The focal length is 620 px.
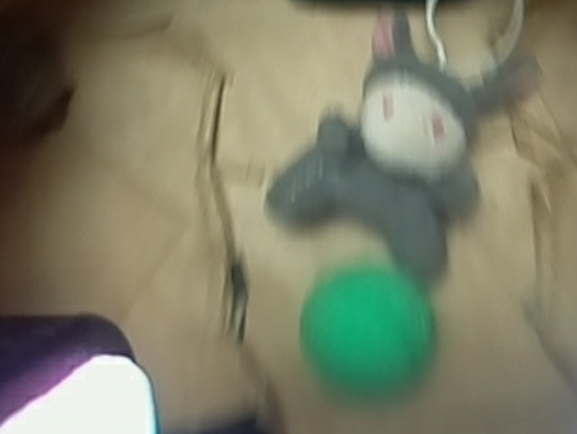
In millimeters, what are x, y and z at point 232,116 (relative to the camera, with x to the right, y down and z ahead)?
(-19, -33, 210)

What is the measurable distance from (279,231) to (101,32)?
93 millimetres

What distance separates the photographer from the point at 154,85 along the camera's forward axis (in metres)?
0.214

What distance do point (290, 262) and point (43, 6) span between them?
122 millimetres

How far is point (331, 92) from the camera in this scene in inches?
8.07

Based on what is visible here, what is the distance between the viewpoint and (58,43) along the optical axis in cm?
21.4

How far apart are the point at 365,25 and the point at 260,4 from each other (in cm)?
3.7

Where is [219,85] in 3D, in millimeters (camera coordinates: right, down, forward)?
(-24, -45, 211)

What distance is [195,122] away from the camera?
211 mm

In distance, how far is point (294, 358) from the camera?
0.203 meters

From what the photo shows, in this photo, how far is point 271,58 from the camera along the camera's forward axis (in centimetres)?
20.9

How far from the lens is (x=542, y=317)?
0.194 metres

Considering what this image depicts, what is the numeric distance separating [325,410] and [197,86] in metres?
0.114

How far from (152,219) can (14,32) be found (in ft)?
0.261

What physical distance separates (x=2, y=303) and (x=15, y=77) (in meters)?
0.076

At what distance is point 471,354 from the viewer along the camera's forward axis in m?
0.196

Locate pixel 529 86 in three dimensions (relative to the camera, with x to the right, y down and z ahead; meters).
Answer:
(0.080, -0.042, 0.196)

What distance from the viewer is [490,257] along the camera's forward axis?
0.197 m
